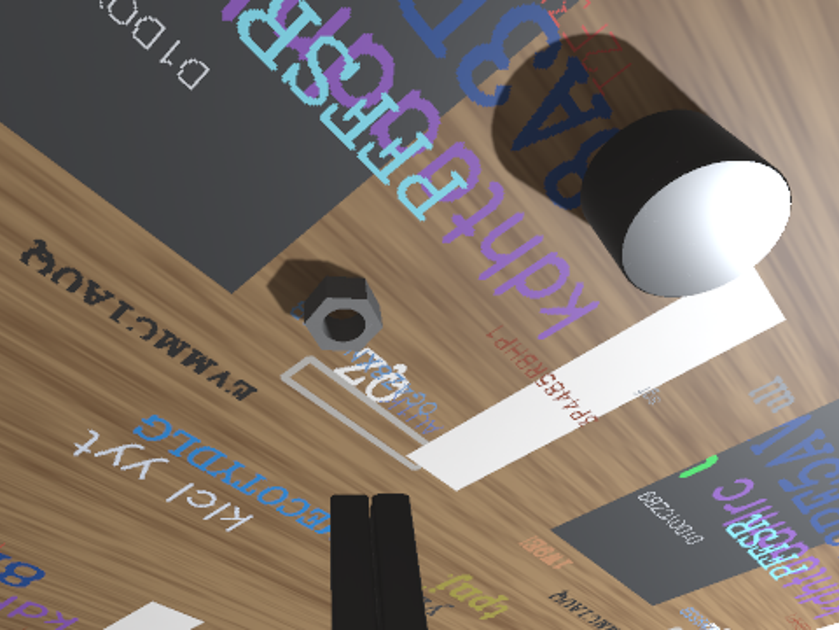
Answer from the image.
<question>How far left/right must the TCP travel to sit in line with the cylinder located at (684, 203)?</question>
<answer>9.4cm to the right</answer>
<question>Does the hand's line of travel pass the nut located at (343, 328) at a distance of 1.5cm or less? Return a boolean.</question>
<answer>False</answer>
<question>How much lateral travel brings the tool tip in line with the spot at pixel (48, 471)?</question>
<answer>14.5cm to the left</answer>
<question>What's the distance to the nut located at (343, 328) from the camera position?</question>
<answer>24.1cm</answer>
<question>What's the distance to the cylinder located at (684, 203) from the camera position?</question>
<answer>17.6cm</answer>
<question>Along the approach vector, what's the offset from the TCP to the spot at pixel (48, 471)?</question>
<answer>11.9cm</answer>
